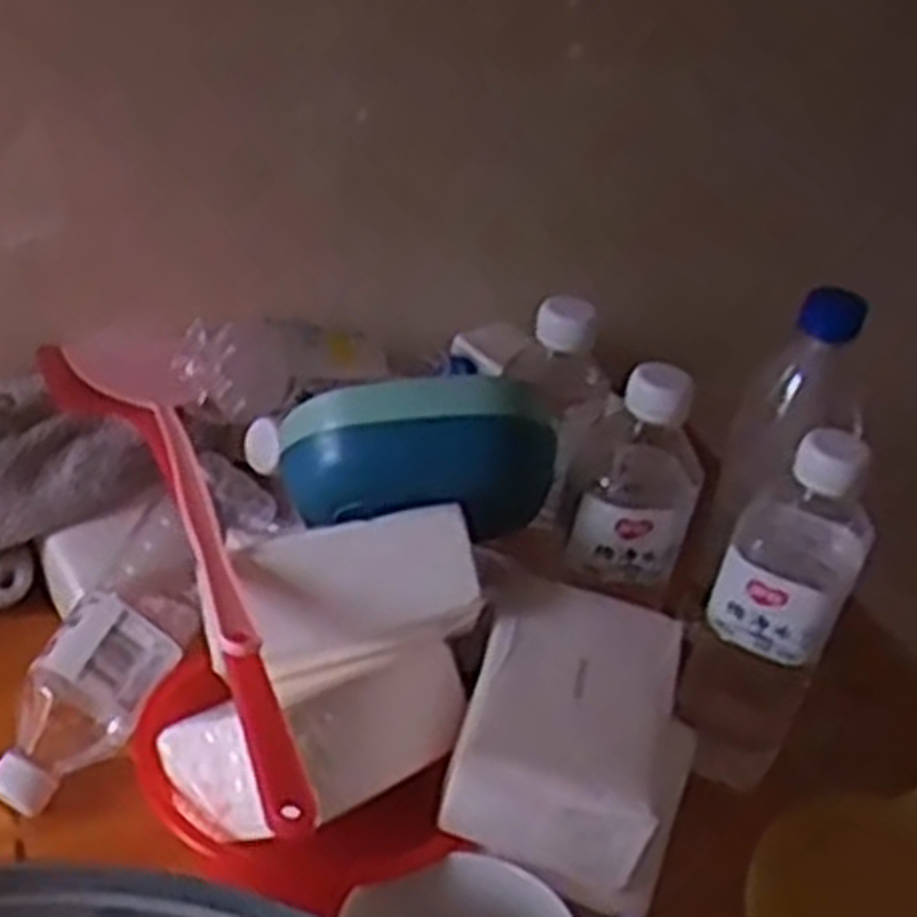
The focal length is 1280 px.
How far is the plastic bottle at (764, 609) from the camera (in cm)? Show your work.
Edge pixels: (851, 432), (695, 772)
True size: about 18.9 cm
Size in pixels = sqrt((851 - 695)^2 + (772 - 432)^2) = 374 px
Distance from the camera = focal length * true size / size in pixels = 1280 * 18.9 / 374 = 64.7 cm
